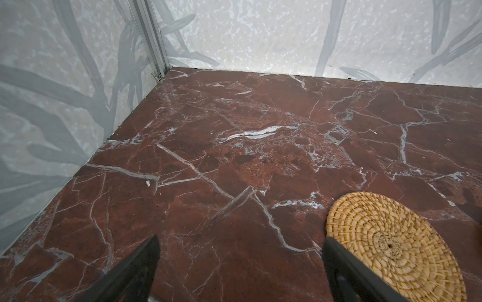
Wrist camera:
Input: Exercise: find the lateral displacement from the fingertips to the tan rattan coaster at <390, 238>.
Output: Right by 14.3 cm
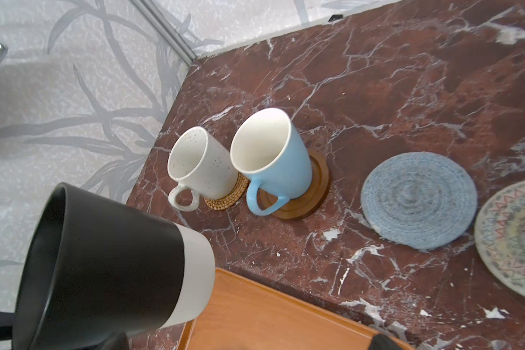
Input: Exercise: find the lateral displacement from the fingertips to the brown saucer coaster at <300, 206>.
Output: Right by 8.3 cm
